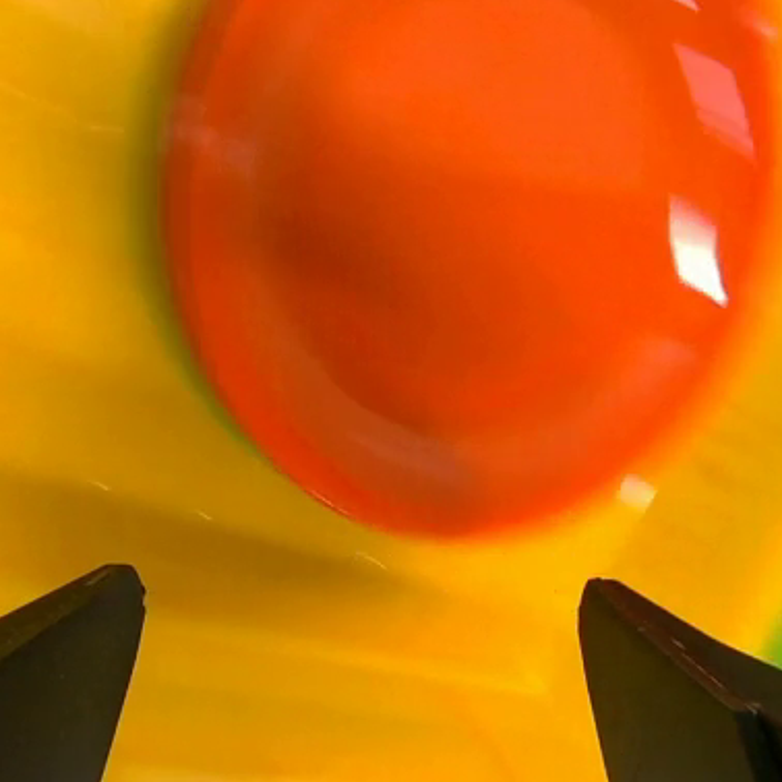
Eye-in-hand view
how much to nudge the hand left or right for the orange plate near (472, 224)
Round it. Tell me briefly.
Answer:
For the orange plate: 3 centimeters to the right.
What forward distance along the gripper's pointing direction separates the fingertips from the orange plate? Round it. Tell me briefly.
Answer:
11 centimeters in the pointing direction.
